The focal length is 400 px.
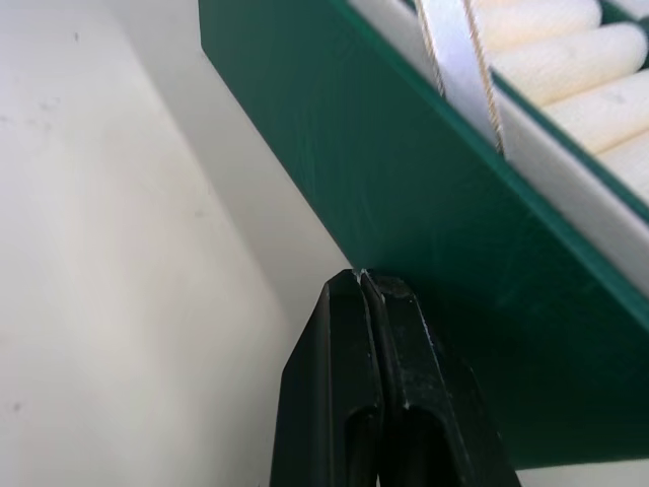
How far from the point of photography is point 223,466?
0.09 meters

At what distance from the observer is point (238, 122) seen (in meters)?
0.14

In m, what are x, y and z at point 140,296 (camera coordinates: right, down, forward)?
(-0.048, 0.014, 0.104)

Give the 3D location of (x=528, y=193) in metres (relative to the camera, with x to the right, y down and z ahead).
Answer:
(0.031, -0.008, 0.061)

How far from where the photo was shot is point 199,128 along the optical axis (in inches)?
5.49

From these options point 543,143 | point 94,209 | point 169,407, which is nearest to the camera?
point 543,143

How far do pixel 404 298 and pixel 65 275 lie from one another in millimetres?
89

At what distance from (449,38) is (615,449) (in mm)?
71

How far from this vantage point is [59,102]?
0.454 ft

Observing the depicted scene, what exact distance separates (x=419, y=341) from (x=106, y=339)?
0.250 ft

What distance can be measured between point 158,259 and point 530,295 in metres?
0.09

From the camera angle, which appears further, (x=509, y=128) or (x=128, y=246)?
(x=128, y=246)

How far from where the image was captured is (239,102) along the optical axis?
0.471 feet

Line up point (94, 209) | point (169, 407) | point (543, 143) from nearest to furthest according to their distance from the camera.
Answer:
point (543, 143) < point (169, 407) < point (94, 209)

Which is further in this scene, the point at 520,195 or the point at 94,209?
the point at 94,209

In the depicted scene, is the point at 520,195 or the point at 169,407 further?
the point at 169,407

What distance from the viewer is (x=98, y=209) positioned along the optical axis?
0.12 metres

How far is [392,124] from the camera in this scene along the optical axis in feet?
0.25

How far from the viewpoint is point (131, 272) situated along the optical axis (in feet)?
0.35

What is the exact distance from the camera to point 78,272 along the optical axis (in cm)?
10.6

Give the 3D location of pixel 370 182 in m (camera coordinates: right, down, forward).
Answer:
(0.010, -0.013, 0.086)

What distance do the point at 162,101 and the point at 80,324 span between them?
8.4 centimetres

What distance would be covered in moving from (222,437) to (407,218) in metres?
0.06
